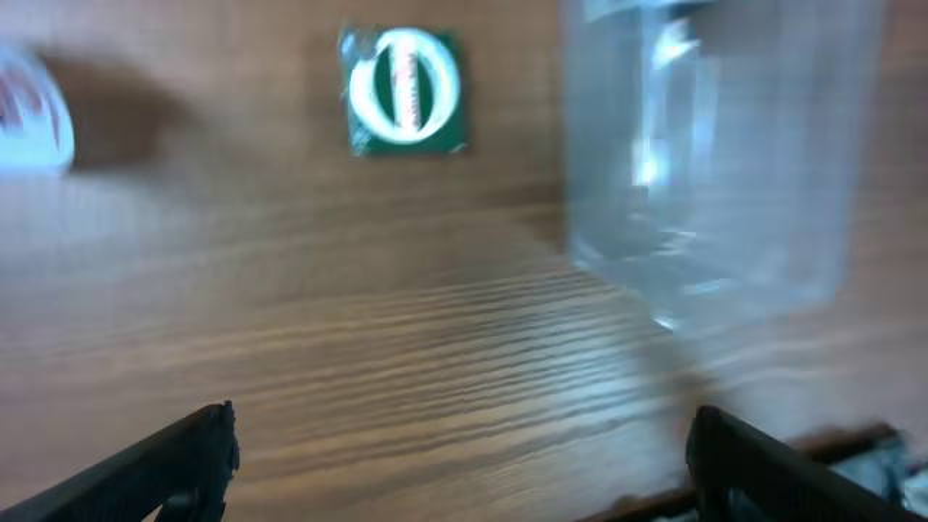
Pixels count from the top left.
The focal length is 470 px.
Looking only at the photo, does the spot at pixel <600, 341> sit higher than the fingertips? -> yep
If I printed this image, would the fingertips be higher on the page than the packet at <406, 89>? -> nope
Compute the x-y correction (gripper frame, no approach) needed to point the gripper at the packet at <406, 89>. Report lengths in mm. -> left by 32 mm, up by 44 mm
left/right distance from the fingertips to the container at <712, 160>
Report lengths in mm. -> right by 188 mm
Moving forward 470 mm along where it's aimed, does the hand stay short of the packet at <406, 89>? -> nope
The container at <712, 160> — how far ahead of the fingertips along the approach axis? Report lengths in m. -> 0.283 m
